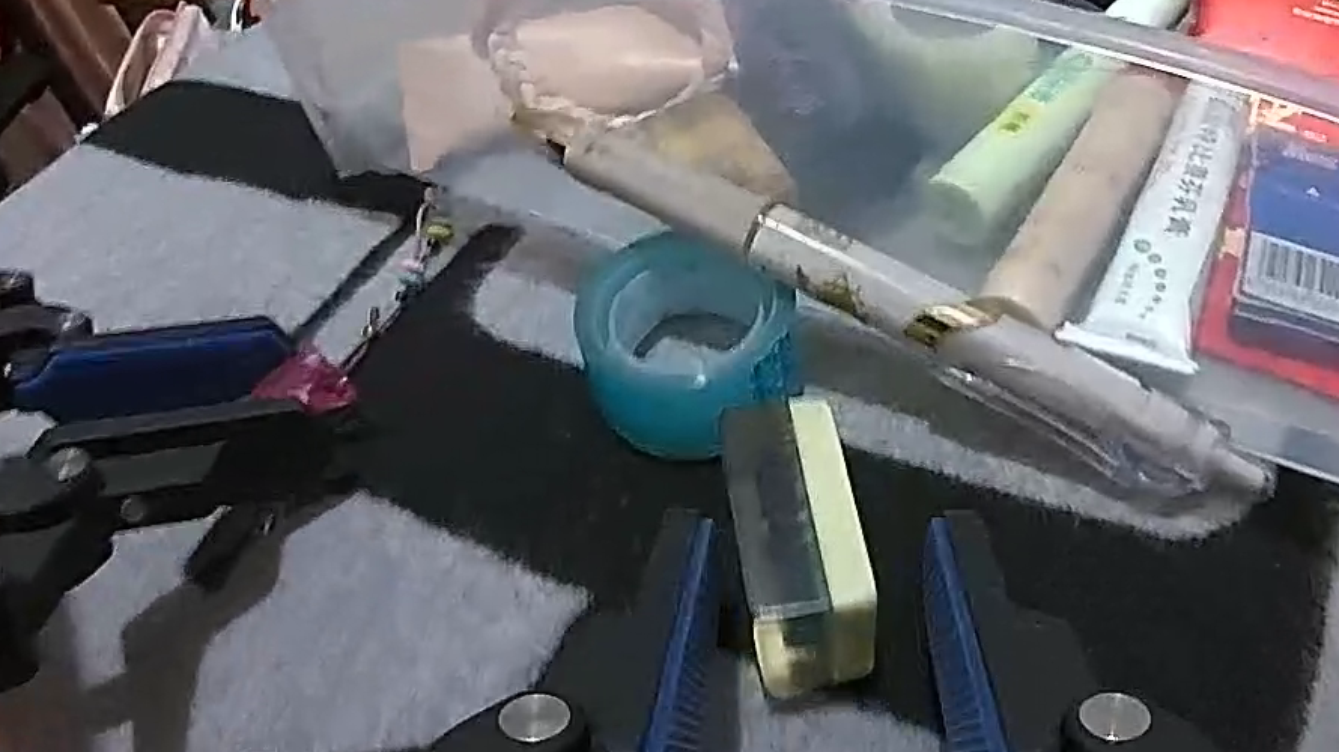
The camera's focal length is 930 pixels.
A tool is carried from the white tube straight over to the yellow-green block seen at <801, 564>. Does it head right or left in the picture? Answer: Left
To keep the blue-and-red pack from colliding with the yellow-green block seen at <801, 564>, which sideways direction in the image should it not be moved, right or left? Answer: Left
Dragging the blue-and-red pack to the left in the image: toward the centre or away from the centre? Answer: Toward the centre
